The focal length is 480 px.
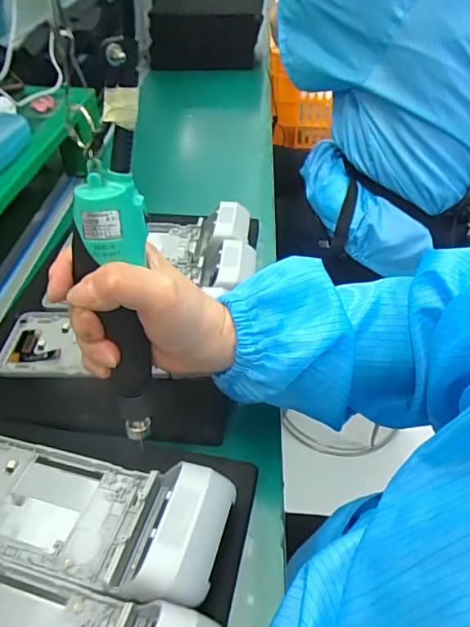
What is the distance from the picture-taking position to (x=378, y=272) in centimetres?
82.3

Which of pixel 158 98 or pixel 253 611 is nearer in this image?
pixel 253 611

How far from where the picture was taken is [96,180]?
10.96 inches

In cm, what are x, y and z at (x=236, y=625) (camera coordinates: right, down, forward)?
(0.1, 19.9, 30.7)

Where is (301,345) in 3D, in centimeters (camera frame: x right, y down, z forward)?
(4.5, 2.2, 32.7)

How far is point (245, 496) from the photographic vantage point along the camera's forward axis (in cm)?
35.2

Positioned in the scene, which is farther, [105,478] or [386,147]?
[386,147]

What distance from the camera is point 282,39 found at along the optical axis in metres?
0.848

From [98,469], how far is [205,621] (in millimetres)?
145

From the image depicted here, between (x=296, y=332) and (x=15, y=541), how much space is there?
23.9cm

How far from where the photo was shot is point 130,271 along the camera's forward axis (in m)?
0.282

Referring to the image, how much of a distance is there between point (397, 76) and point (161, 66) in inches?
29.14

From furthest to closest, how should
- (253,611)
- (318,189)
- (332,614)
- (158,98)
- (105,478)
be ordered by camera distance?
(158,98) > (318,189) > (105,478) > (253,611) > (332,614)

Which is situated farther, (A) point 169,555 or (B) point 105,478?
(B) point 105,478

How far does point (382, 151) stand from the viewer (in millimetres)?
758

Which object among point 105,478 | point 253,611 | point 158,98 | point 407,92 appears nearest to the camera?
point 253,611

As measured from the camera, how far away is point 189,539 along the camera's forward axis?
0.287m

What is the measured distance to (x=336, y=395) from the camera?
359 millimetres

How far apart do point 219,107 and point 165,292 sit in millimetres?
951

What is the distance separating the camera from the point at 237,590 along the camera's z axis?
321 mm

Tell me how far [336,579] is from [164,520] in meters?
0.104

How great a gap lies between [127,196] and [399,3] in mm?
568

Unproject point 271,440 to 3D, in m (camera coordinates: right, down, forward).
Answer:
(0.030, 0.106, 0.399)
